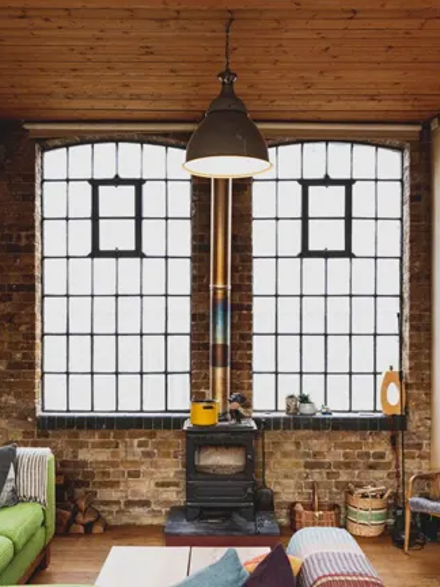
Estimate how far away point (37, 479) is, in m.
4.73
